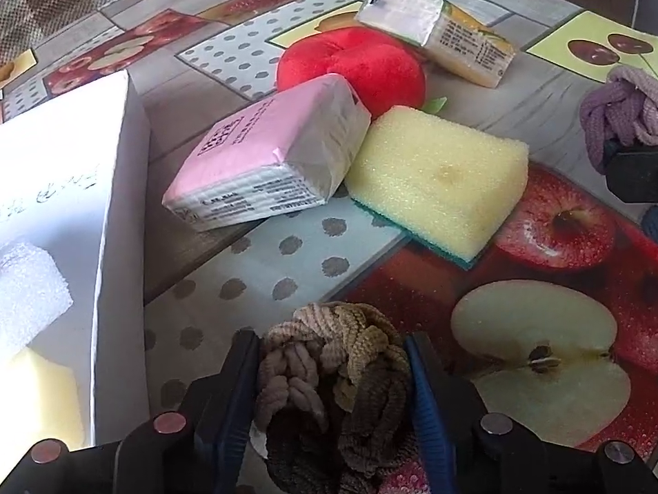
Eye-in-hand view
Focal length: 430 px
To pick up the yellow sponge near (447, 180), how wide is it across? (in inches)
My estimate is 2.3 inches.
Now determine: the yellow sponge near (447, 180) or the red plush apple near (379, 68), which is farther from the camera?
It would be the red plush apple.
